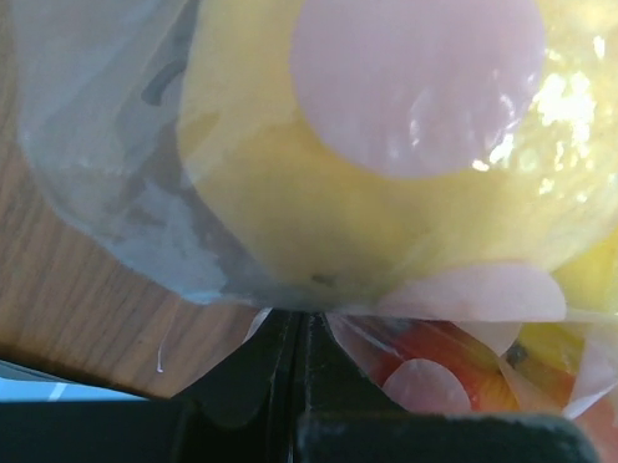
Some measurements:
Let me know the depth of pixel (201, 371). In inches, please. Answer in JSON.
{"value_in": 6.9}
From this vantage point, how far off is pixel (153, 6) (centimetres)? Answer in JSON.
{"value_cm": 11.8}
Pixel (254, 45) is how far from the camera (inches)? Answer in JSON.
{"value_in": 3.7}
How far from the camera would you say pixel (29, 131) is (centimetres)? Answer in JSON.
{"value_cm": 12.6}
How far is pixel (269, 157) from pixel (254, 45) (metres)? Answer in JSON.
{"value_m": 0.022}
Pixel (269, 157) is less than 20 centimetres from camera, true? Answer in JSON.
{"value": true}
